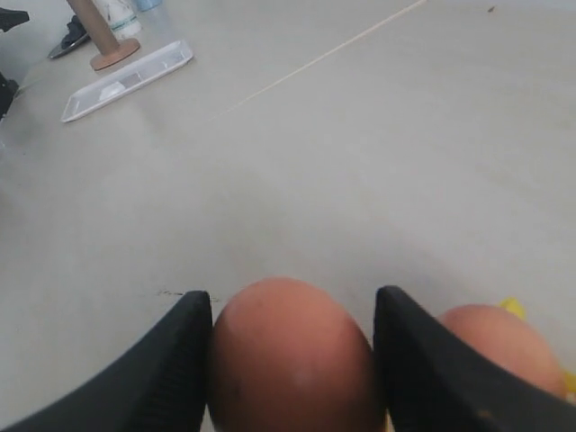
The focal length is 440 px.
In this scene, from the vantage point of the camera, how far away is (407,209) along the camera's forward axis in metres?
0.288

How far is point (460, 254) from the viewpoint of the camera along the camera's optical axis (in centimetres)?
24.5

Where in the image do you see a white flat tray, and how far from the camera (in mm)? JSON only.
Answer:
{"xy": [127, 81], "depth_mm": 830}

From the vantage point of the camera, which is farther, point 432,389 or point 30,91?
point 30,91

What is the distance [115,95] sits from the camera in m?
0.772

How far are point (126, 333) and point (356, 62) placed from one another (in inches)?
14.57

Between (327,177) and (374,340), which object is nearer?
(374,340)

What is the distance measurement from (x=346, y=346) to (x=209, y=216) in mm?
282

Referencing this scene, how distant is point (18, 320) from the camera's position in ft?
1.174

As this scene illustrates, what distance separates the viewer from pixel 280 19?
78.0cm

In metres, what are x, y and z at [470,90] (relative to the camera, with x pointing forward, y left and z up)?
(0.371, -0.153, 0.090)

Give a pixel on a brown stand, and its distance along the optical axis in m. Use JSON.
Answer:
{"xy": [103, 44], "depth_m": 1.071}

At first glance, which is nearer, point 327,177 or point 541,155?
point 541,155

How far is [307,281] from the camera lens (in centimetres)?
27.2

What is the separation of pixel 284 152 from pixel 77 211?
23.7cm

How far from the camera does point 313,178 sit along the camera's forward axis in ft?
1.167

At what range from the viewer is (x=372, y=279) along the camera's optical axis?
25.4 centimetres

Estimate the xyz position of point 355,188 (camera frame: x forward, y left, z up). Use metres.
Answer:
(0.325, -0.051, 0.007)

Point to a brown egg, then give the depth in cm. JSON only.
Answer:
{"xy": [292, 350], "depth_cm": 9.5}

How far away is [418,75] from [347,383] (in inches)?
15.14
